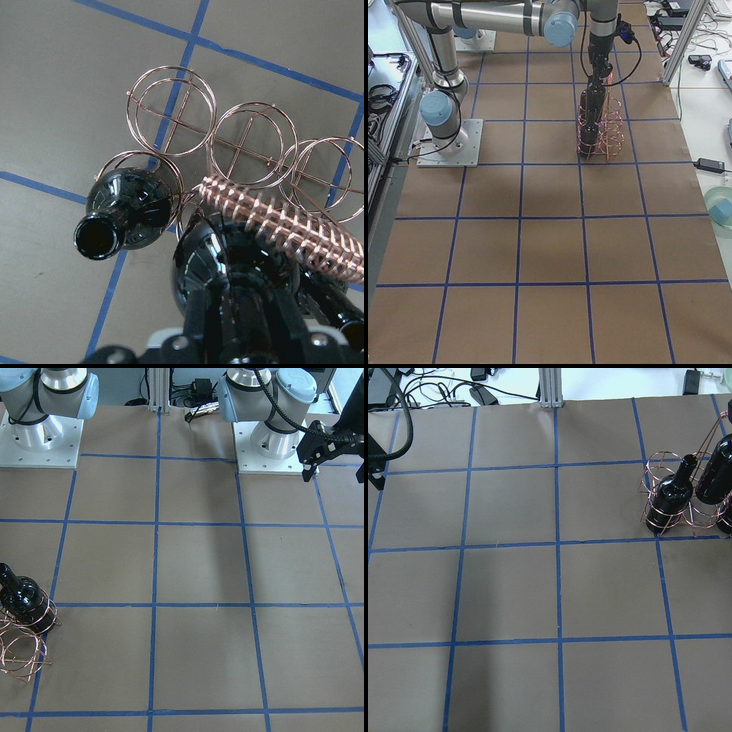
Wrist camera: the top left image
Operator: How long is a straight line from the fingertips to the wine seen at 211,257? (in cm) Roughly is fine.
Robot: 3 cm
